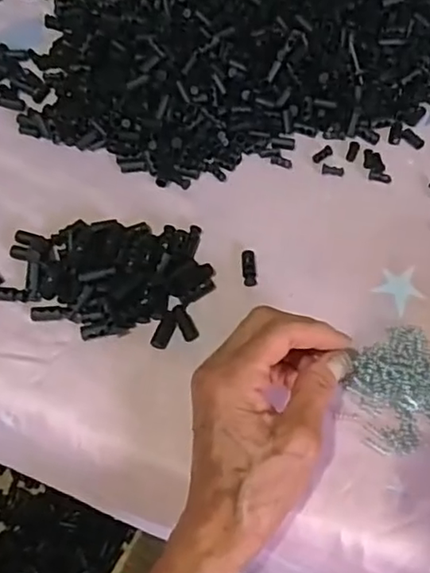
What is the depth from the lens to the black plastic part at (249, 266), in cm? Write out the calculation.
Opposite edges: (248, 249), (250, 287)
True size parallel to the image plane ~ 2.5 cm
Size in the image = sqrt((250 - 248)**2 + (287 - 249)**2) = 38 px
Focal length ~ 600 px
Distance from the camera = focal length * true size / size in the image = 600 * 2.5 / 38 = 39.5 cm
